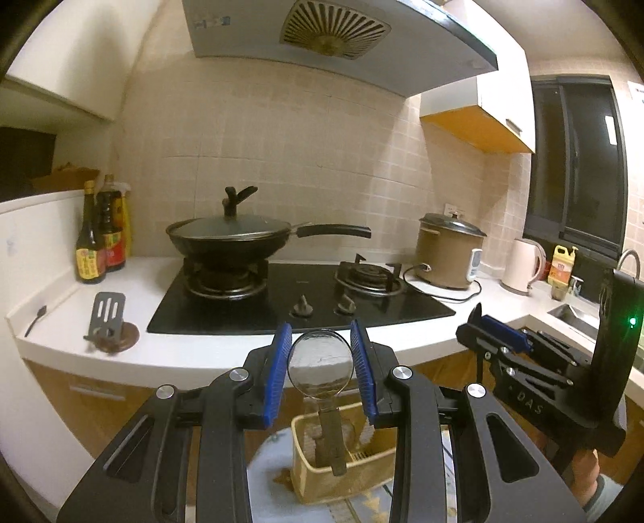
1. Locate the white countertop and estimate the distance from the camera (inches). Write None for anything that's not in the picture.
x=200, y=359, 13 inches
